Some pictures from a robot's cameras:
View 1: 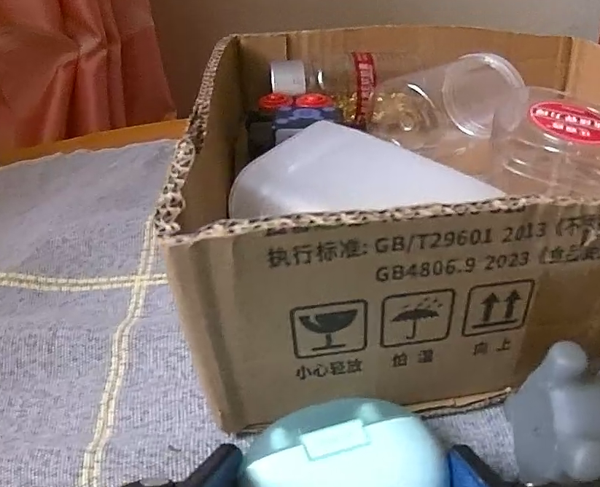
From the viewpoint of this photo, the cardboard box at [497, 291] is 0.141 m away.
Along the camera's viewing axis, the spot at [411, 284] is 0.137 m out.
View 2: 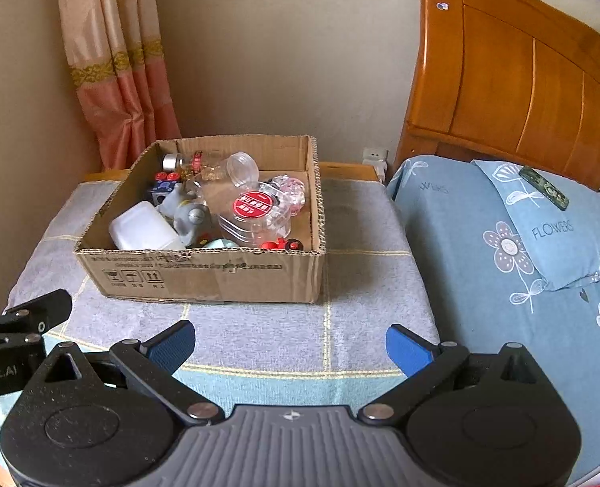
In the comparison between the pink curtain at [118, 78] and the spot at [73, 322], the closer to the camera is the spot at [73, 322].
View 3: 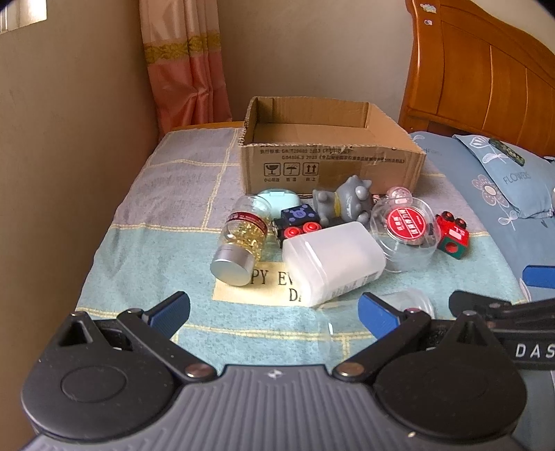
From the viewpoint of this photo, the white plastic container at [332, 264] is 0.218 m away.
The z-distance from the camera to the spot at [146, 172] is 0.389 m.
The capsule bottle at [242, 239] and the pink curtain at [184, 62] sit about 0.635 m from each other.
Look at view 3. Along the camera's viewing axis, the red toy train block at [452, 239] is 0.263 m out.
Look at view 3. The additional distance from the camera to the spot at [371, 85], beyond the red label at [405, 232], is 0.644 m.
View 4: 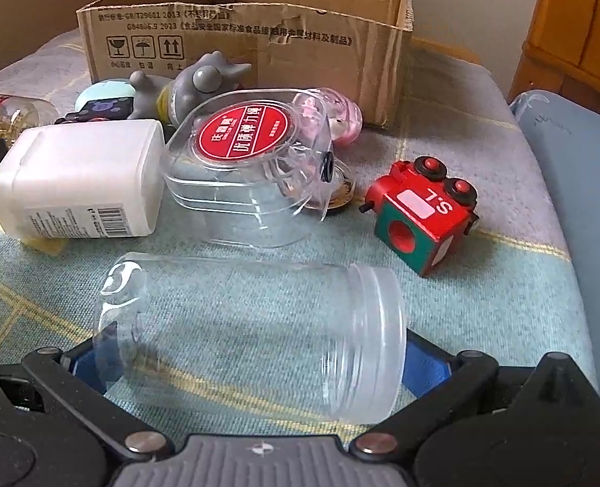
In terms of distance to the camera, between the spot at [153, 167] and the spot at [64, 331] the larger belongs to the spot at [153, 167].
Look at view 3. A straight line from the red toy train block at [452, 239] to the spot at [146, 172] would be 0.465 m long.
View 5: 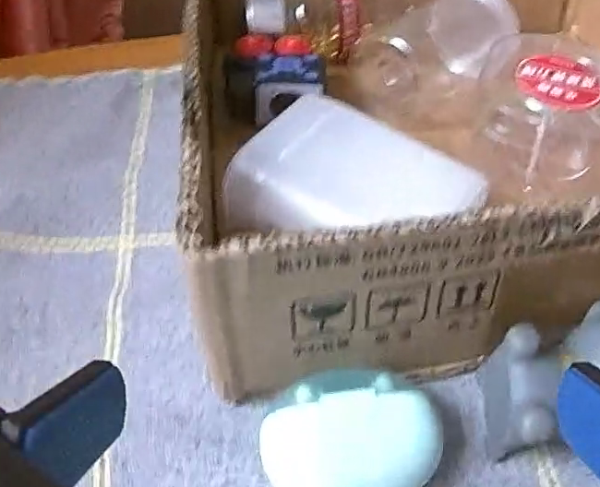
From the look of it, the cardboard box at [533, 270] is 0.218 m from the camera.
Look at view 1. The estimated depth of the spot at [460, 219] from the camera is 0.126 m.
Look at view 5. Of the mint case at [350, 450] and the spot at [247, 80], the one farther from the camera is the spot at [247, 80].
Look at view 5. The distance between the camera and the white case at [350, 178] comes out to 0.246 m.
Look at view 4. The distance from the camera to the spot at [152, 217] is 0.177 m.
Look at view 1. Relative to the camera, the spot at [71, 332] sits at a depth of 0.211 m.
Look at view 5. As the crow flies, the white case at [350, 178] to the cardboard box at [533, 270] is 0.073 m.
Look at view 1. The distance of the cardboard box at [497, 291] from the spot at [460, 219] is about 0.028 m.
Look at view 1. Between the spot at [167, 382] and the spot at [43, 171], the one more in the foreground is the spot at [167, 382].
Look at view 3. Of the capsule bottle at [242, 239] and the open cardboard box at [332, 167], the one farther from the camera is the open cardboard box.
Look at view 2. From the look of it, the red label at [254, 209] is 0.316 m from the camera.
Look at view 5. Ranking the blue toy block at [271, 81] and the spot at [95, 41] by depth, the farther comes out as the spot at [95, 41].
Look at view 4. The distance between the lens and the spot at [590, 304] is 0.321 m.
